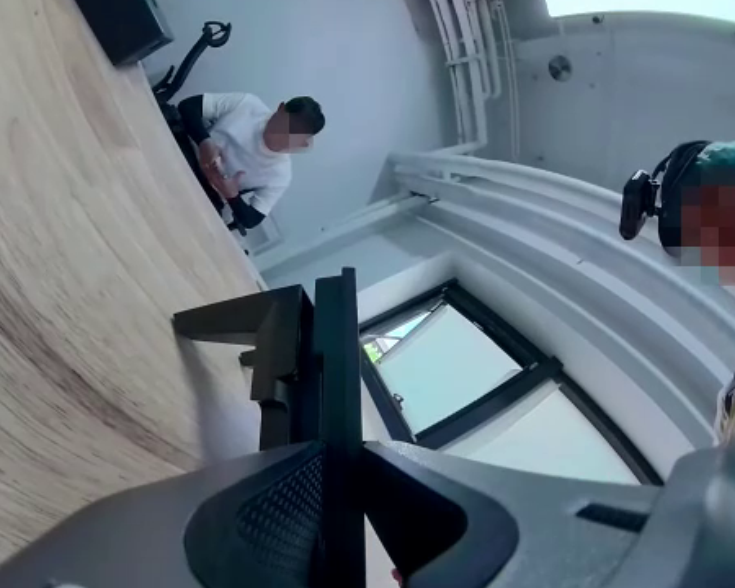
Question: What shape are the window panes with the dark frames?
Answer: The window panes are rectangular, though they look slanted in this view.

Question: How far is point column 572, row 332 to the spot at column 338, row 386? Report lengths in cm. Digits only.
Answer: 128.8

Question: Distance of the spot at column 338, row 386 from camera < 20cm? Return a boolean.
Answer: True

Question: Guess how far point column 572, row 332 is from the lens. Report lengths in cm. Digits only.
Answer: 95.9

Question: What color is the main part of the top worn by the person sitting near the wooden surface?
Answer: White

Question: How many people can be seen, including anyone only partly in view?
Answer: Two people

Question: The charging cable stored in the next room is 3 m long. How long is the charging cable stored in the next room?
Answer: 3 m

